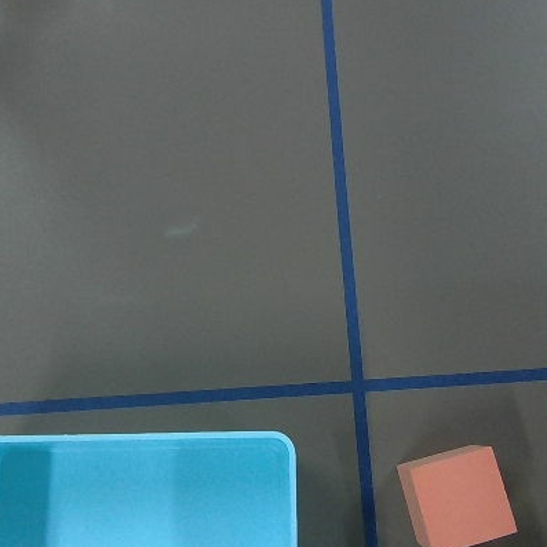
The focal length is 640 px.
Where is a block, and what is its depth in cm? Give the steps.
Pixel: (455, 489)
Edges: (444, 452), (469, 545)
Apparent size = √((469 − 444)² + (545 − 452)²) = 96 px
Physical size ≈ 6.5 cm
Depth = focal length × physical size / apparent size = 640 × 6.5 / 96 = 43.3 cm
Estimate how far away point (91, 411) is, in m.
0.523
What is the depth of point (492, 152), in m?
0.579
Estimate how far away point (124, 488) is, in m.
0.506
